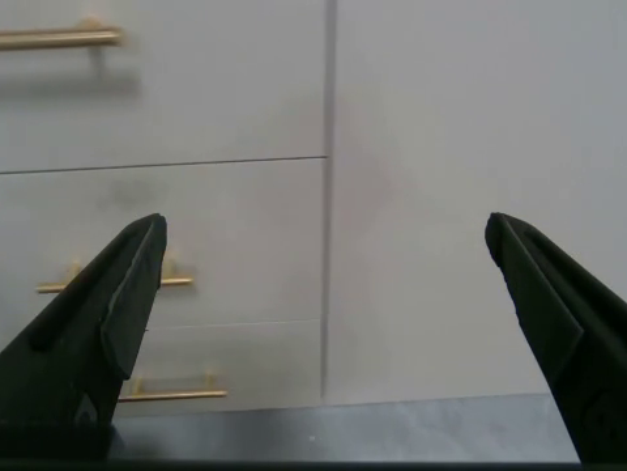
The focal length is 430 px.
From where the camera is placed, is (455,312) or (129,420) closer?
(455,312)

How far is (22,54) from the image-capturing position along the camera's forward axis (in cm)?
27.4

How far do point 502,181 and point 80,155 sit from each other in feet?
1.20

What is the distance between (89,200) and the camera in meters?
0.37

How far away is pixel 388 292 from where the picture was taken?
1.661 feet

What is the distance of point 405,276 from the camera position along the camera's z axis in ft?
1.59

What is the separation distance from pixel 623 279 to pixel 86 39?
60.8 cm

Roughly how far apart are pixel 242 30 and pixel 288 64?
3.8 cm

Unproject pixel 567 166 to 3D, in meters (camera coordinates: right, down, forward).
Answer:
(0.227, -0.062, 0.390)

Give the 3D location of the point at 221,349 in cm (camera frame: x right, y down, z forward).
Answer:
(-12.4, 15.3, 56.8)

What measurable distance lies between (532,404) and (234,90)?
2.524ft

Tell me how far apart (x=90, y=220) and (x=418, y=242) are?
32.0 centimetres

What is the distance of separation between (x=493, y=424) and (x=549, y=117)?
0.60m

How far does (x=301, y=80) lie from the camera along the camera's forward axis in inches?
12.14

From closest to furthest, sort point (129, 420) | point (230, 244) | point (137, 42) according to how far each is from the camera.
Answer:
point (137, 42)
point (230, 244)
point (129, 420)

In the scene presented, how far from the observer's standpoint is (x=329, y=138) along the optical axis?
13.62 inches

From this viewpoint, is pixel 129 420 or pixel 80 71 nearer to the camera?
pixel 80 71

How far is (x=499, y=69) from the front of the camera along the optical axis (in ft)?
1.04

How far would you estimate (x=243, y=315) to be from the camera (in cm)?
51.4

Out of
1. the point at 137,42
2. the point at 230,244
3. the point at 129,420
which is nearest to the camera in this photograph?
the point at 137,42

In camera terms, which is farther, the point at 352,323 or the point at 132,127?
the point at 352,323

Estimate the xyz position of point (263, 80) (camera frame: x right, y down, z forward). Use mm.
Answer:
(-37, -112, 305)

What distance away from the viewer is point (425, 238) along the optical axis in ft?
1.45
